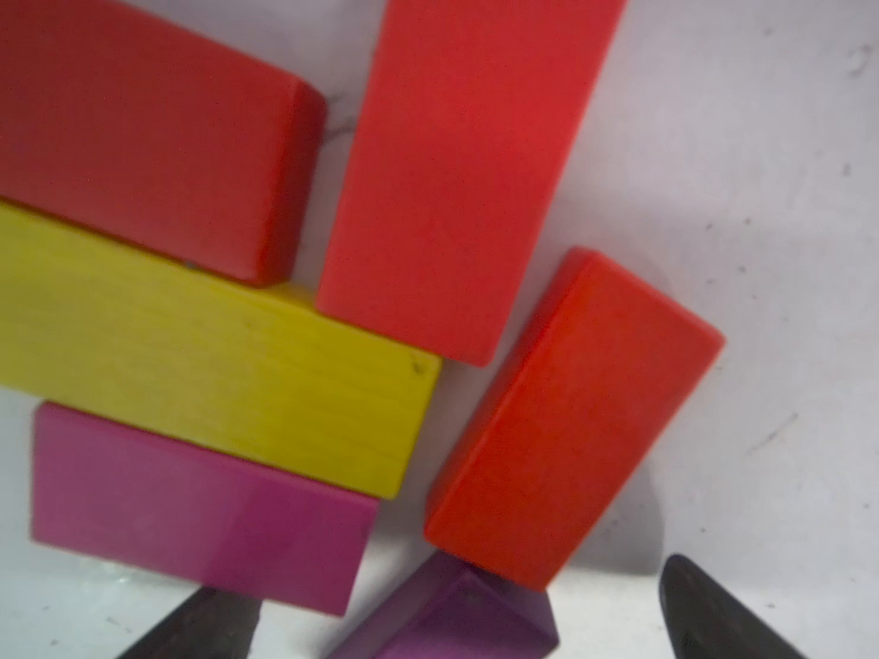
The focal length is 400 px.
### How far would the fingers have to move in a straight line to touch the yellow block near x=41, y=308 (inches)? No need to be exact.
roughly 4 inches

### Need the left-right offset of the orange block near x=611, y=358 wrt the fingertips. Measure in inches. No need to be exact.
From here, 1 inch to the right.

### In this image, how far are the gripper's fingertips from the purple block near x=139, y=498 (inches)? No need to be exact.
Around 3 inches, I'd say.

